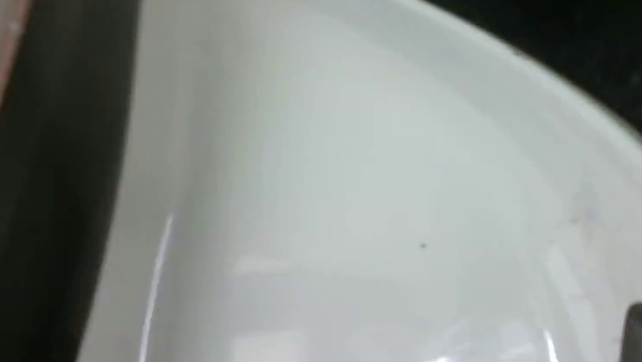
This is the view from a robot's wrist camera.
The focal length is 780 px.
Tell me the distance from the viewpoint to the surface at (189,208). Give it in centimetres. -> 30.5 cm
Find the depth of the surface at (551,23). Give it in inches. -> 9.8 in
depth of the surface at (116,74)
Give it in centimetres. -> 31.1 cm
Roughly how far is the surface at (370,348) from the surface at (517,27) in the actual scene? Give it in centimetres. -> 11.8 cm
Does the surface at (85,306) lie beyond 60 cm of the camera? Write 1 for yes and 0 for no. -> 0
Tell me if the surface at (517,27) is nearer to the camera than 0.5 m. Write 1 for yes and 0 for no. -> 1
